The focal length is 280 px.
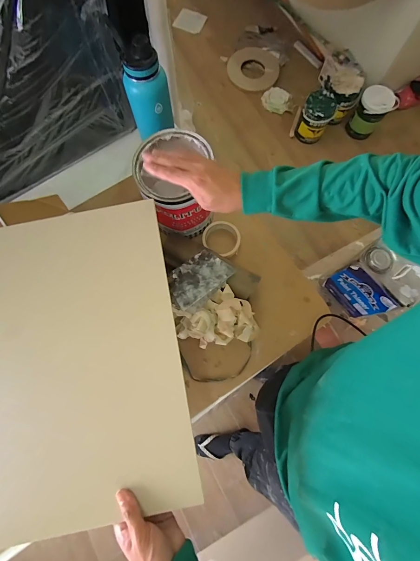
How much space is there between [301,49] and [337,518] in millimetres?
2416

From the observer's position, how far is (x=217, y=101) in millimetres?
1701

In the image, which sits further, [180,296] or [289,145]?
[289,145]

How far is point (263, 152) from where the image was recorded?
1617 millimetres

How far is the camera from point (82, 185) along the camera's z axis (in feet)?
2.673

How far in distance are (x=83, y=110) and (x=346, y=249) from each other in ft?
2.747

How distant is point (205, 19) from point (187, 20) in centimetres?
12.2

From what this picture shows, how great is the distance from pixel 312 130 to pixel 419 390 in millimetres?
1694

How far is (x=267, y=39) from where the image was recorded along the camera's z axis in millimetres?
1823

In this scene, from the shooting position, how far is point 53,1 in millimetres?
473

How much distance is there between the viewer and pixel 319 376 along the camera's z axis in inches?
19.62

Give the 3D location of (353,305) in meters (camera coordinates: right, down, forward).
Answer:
(0.405, 0.071, 0.776)

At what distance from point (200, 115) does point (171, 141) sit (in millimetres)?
1260

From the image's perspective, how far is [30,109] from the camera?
22.32 inches

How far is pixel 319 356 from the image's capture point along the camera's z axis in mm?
570

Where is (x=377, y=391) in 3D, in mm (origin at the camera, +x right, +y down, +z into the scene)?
(197, 130, 324)

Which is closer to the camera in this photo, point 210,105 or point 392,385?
point 392,385

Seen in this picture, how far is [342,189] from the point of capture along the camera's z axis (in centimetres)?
40.9

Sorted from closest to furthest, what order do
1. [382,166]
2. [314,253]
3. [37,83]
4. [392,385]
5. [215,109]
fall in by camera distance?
[392,385] < [382,166] < [37,83] < [314,253] < [215,109]

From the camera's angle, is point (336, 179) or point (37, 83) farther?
point (37, 83)

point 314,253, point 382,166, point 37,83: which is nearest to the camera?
point 382,166

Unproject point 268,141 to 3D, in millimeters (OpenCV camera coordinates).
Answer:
(348, -831, 1644)

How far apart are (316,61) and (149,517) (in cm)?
242.0
